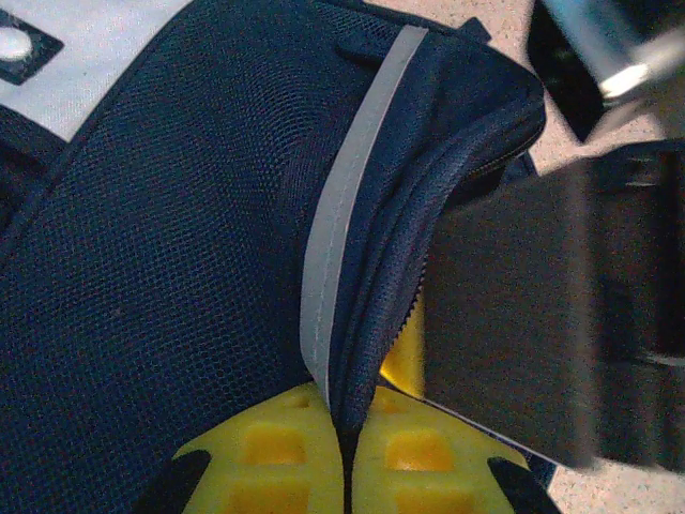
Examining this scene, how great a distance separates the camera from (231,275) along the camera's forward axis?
0.427ft

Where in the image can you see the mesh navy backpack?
[194,268]

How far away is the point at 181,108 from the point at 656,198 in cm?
14.6

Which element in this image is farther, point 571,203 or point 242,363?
point 242,363

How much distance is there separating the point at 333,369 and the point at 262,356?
1.85 inches

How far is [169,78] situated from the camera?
15.6 centimetres

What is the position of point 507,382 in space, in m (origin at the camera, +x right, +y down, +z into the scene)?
(0.031, 0.024, 0.077)

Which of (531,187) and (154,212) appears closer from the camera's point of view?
(531,187)

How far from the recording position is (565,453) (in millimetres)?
67

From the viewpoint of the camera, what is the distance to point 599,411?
70 millimetres

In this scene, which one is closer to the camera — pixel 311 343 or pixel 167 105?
pixel 311 343

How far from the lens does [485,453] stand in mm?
63

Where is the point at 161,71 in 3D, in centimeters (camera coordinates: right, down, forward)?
(-6.9, -7.0, 15.7)

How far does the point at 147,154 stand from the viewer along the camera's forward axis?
14.5 centimetres

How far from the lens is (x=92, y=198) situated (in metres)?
0.138

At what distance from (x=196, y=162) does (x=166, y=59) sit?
4.8cm

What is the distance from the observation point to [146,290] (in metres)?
0.127

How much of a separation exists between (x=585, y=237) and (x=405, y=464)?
0.159 ft
